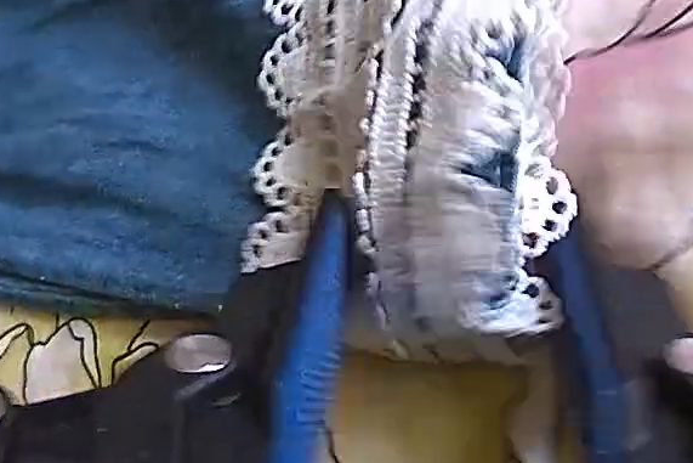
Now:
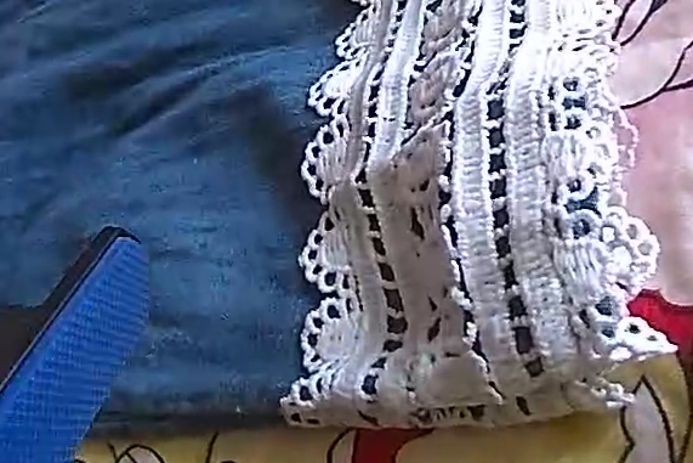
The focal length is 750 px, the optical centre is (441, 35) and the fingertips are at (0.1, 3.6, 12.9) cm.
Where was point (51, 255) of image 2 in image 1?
[28, 126]
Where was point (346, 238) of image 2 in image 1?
[304, 156]
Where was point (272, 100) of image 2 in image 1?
out of view
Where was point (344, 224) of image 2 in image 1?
[302, 142]
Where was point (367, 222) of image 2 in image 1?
[325, 146]
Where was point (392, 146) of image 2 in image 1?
[347, 73]
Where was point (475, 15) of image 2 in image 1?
out of view
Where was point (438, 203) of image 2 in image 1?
[362, 140]
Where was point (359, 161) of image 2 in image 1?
[319, 83]
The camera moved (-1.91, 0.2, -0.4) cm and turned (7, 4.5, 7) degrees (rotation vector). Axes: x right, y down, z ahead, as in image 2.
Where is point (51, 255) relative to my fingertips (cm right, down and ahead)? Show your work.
In image 1: (28, 126)
Lens distortion: large, but it has little effect on this depth
With the camera's turn undone = (28, 126) rotated by (-7, -4.5, -7) degrees = (-44, 285)
Shift in x = -44 - 51 = -95 px
Pixels from centre = -44 - 441 = -485 px
Depth = (focal length × move right - pixels from centre × move ahead) / shift = (750 × (-1.91) - (-485) × (-0.4)) / (-95) = (-1432.5 - 194) / (-95) = -1626.5 / (-95) = 17.1 cm
Right of the camera ≈ -10.2 cm
Down from the camera ≈ 5.8 cm
Offset = (right, down, depth) - fingertips = (-10.2, 5.8, 17.1) - (0.1, 3.6, 12.9) = (-10.3, 2.2, 4.2) cm
Between the fingers? no
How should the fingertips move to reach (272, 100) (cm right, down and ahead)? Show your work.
In image 1: out of view, so can't triangulate
Depth by eye ≈ 16.9 cm
Right of the camera = (x - centre x) × depth / focal length = (272 - 441) × 16.9 / 750 = -3.8 cm
Down from the camera = (y - centre y) × depth / focal length = (100 - 35) × 16.9 / 750 = 1.5 cm
Offset = (right, down, depth) - fingertips = (-3.8, 1.5, 16.9) - (0.1, 3.6, 12.9) = (-3.9, -2.1, 4.0) cm
Between the fingers? no
